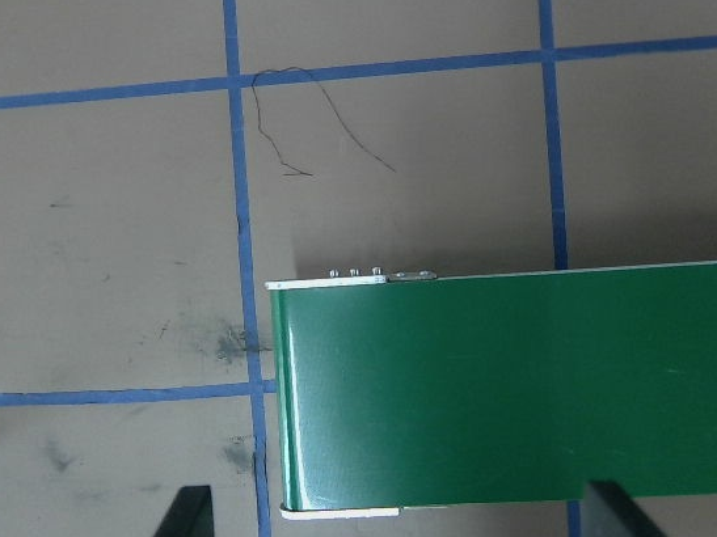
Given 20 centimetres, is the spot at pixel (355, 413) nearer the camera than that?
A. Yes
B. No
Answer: B.
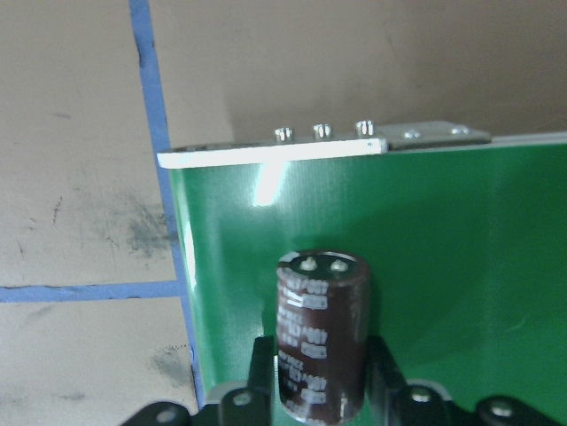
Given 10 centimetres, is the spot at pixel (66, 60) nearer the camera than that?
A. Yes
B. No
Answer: B.
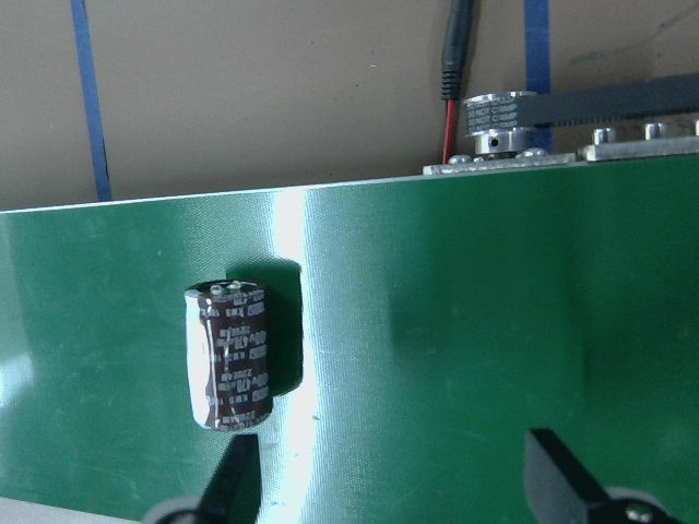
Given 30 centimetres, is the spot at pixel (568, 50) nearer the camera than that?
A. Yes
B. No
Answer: A.
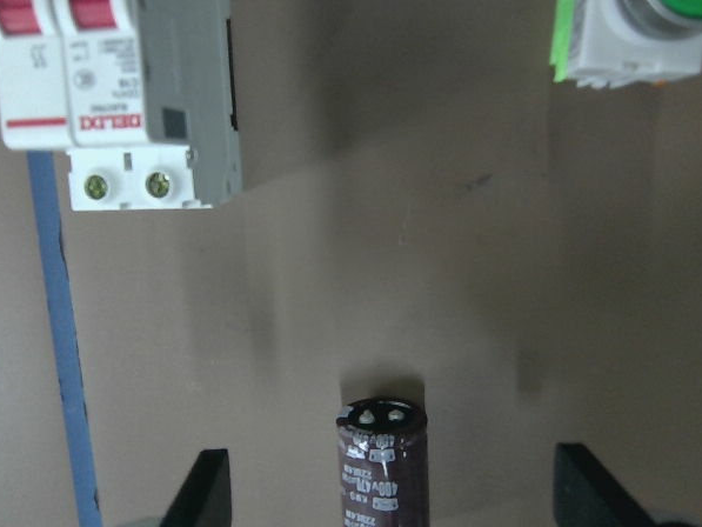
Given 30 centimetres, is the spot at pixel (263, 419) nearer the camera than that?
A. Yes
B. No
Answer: A.
